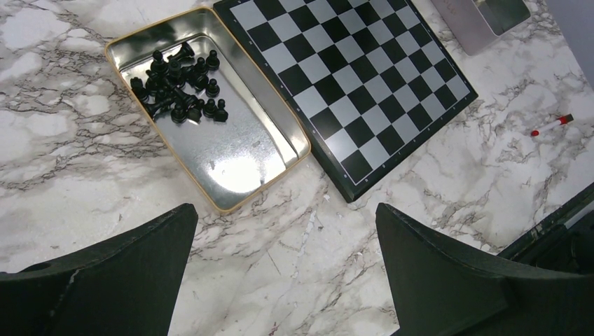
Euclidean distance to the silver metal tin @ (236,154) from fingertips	20.1 cm
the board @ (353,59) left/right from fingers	8.0 cm right
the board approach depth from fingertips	28.6 cm
